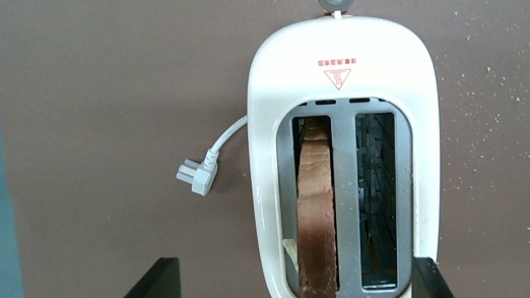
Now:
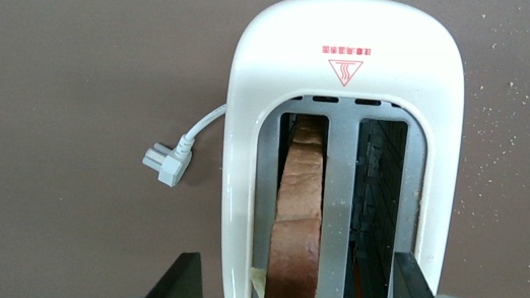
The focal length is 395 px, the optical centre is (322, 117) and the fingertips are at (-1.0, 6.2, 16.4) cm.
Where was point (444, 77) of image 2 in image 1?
[417, 73]
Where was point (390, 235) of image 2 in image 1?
[394, 207]
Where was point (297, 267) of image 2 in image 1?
[318, 227]
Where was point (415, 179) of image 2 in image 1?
[406, 157]
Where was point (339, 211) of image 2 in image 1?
[348, 190]
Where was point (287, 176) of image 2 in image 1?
[303, 165]
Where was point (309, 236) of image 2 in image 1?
[324, 205]
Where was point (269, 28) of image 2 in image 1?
[274, 53]
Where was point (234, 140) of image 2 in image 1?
[256, 144]
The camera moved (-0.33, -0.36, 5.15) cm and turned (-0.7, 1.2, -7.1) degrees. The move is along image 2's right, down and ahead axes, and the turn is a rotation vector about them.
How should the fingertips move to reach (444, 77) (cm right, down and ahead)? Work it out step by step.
Same point in image 1: (417, 73)
Lens distortion: small
Without the rotation = (417, 73) rotated by (0.7, -1.2, 7.1) degrees = (413, 80)
Disparity in x = 413 − 444 = -31 px
Pixels from centre = 413 − 322 = 91 px
Depth = (focal length × move right − pixels from centre × move ahead) / disparity = (395 × (-0.33) − 91 × 5.15) / (-31) = (-130.35 − 468.65) / (-31) = -599 / (-31) = 19.3 cm
Right of the camera = (x − centre x) × depth / focal length = (444 − 322) × 19.3 / 395 = 6.0 cm
Down from the camera = (y − centre y) × depth / focal length = (77 − 117) × 19.3 / 395 = -2.0 cm
Offset = (right, down, depth) − fingertips = (6.0, -2.0, 19.3) − (-1.0, 6.2, 16.4) = (7.0, -8.2, 2.9) cm
Is that point where the fingertips would close? no
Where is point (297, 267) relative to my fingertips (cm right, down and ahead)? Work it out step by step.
Same point in image 1: (318, 227)
Lens distortion: small
Without the rotation = (318, 227) rotated by (0.7, -1.2, 7.1) degrees = (297, 220)
Disparity in y = 220 − 267 = -47 px
Pixels from centre = 220 − 117 = 103 px
Depth = (focal length × move down − pixels from centre × move ahead) / disparity = (395 × (-0.36) − 103 × 5.15) / (-47) = (-142.2 − 530.45) / (-47) = -672.65 / (-47) = 14.3 cm
Right of the camera = (x − centre x) × depth / focal length = (297 − 322) × 14.3 / 395 = -0.9 cm
Down from the camera = (y − centre y) × depth / focal length = (267 − 117) × 14.3 / 395 = 5.4 cm
Offset = (right, down, depth) − fingertips = (-0.9, 5.4, 14.3) − (-1.0, 6.2, 16.4) = (0.1, -0.8, -2.1) cm
Is that point where the fingertips would close? yes
